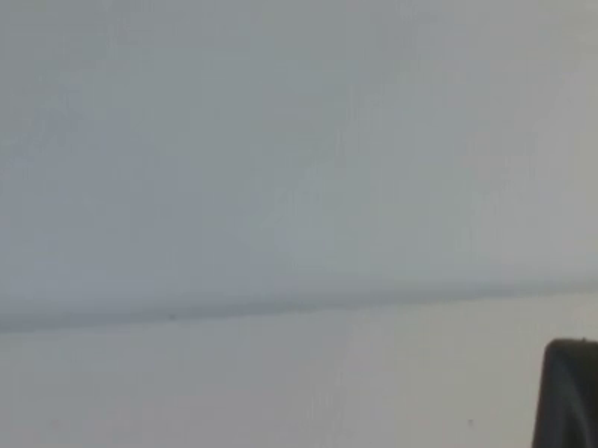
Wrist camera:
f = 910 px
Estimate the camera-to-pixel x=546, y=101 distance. 645 mm.
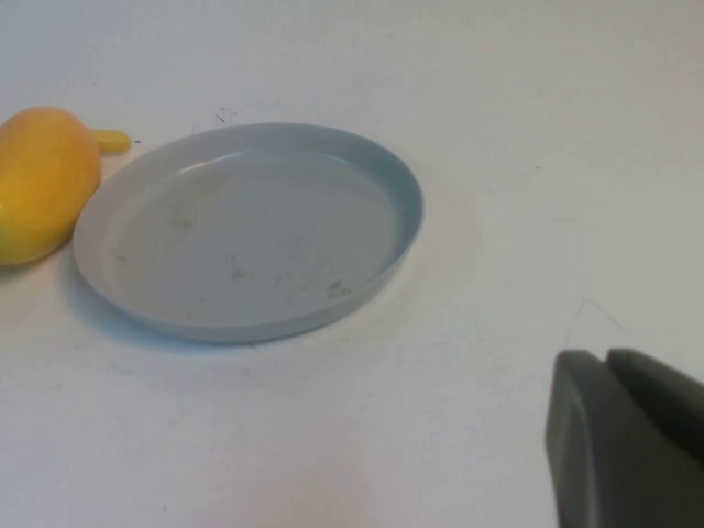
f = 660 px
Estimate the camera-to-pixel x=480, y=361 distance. 296 mm.
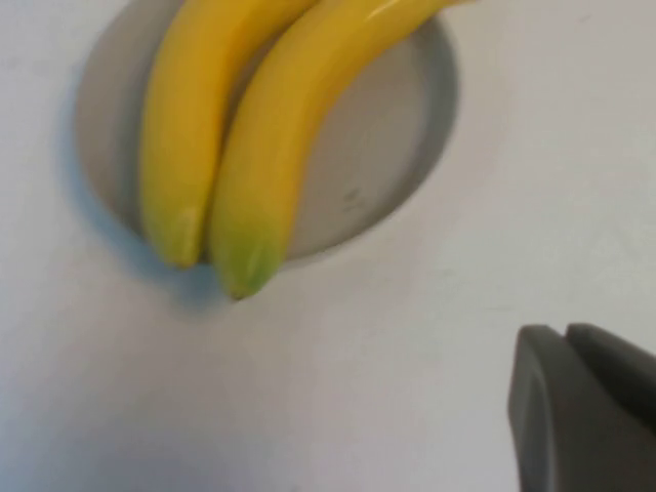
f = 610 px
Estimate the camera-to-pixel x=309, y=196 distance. 299 mm.
